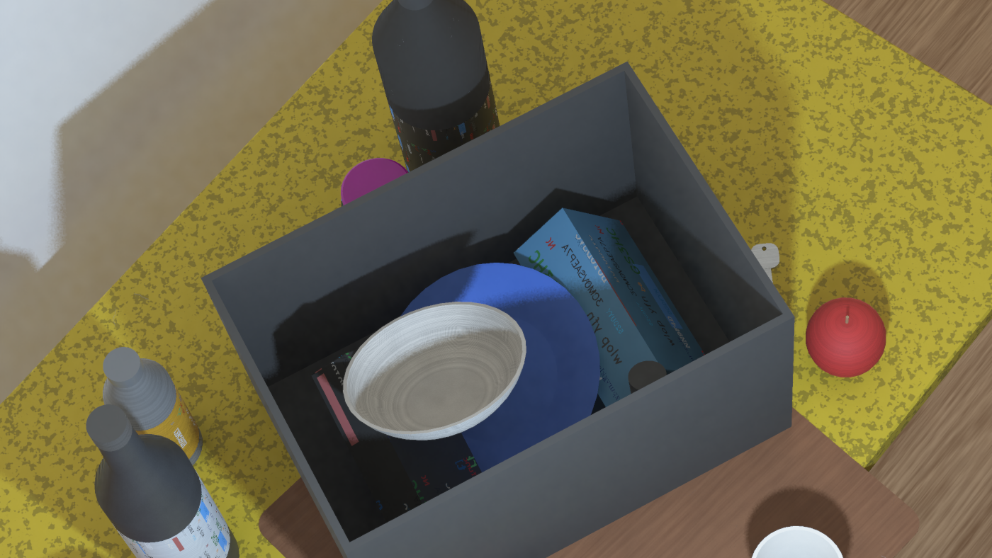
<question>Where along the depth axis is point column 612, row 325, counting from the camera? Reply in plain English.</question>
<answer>It's about 1.95m away.</answer>
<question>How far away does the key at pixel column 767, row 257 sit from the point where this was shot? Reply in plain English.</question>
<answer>Estimated at 2.07m.</answer>
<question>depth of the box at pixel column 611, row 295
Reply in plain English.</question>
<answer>Its depth is about 1.96m.</answer>
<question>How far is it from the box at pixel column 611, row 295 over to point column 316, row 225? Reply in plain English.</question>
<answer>It comes to 0.25m.</answer>
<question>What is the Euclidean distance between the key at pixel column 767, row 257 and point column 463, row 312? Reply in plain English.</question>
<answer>That's roughly 0.31m.</answer>
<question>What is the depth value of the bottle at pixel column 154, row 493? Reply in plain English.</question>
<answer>Somewhere near 1.81m.</answer>
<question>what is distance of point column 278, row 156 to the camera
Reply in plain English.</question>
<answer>2.17m, roughly.</answer>
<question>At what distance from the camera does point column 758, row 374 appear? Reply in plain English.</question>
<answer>About 1.87m from the camera.</answer>
